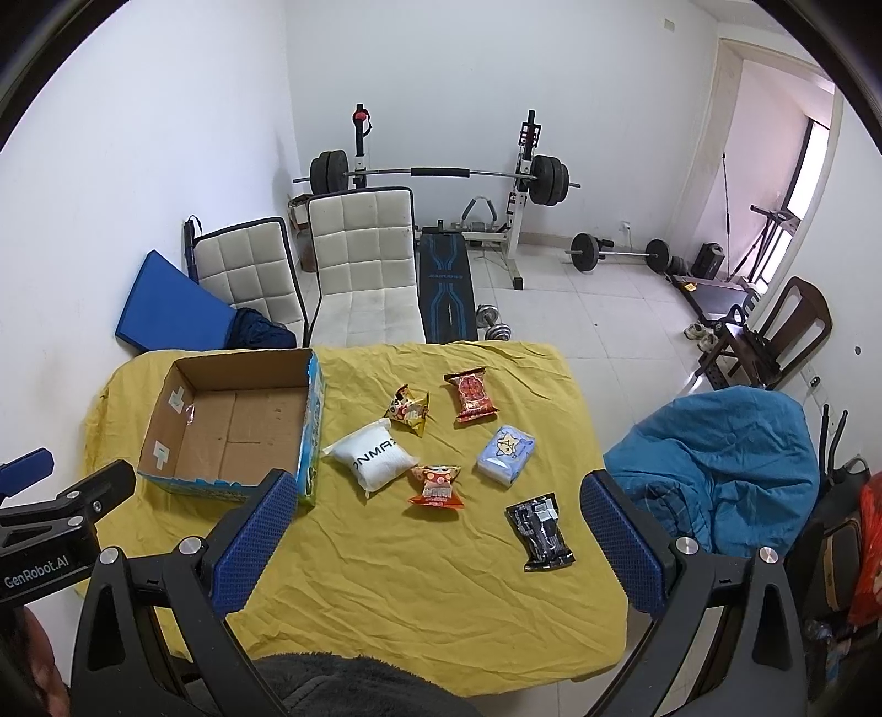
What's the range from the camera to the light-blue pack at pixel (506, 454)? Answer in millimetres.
539 mm

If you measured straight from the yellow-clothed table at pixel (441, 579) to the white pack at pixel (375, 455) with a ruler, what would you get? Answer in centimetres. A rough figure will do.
22 cm

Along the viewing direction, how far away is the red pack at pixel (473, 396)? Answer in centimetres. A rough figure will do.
62 cm

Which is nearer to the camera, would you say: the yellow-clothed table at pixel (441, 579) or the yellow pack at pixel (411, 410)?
the yellow-clothed table

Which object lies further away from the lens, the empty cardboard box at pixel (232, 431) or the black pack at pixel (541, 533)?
the empty cardboard box

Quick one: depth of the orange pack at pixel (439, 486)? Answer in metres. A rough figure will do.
0.49 m

